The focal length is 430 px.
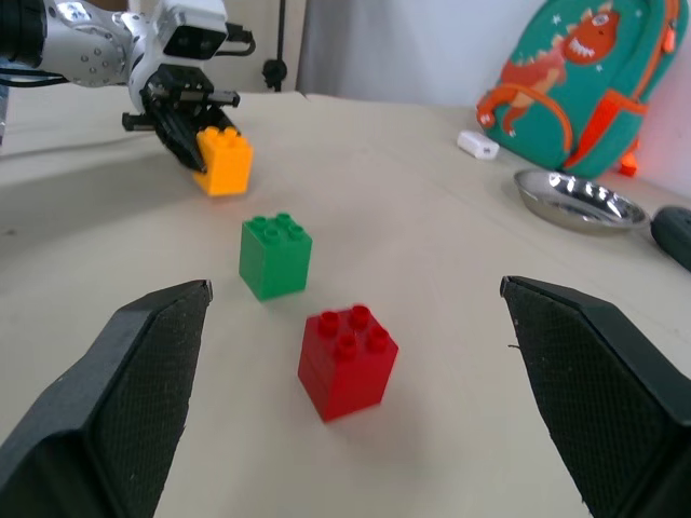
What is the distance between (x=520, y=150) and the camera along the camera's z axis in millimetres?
651

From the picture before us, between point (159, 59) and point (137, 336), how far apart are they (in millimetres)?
345

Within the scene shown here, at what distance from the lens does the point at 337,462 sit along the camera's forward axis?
0.179m

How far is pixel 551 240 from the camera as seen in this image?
410 millimetres

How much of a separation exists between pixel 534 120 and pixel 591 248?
30.0 centimetres

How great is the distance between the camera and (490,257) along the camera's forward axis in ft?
1.168

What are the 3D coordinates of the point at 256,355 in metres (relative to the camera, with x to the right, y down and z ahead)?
(-0.044, 0.052, 0.222)

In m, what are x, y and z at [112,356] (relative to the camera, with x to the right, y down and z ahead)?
(-0.034, 0.015, 0.064)

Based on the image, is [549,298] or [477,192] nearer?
[549,298]

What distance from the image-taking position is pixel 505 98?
67.3cm

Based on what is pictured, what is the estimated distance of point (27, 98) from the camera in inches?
18.72

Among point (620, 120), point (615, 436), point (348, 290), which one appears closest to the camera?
point (615, 436)

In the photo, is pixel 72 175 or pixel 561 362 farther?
pixel 72 175

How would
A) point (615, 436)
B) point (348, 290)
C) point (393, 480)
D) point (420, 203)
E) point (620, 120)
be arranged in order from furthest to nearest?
point (620, 120) → point (420, 203) → point (348, 290) → point (393, 480) → point (615, 436)

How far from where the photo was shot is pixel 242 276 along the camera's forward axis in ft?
0.903

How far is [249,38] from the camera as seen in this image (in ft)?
1.282

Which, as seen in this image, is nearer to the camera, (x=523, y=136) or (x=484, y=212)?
(x=484, y=212)

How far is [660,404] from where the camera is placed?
2.24 inches

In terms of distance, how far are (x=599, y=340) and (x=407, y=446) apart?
0.142m

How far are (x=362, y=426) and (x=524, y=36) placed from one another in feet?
2.380

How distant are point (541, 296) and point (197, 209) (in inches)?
11.63

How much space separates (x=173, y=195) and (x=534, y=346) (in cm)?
32.0

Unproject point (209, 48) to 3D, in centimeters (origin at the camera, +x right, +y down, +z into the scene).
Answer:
(-10.7, -16.9, 34.5)
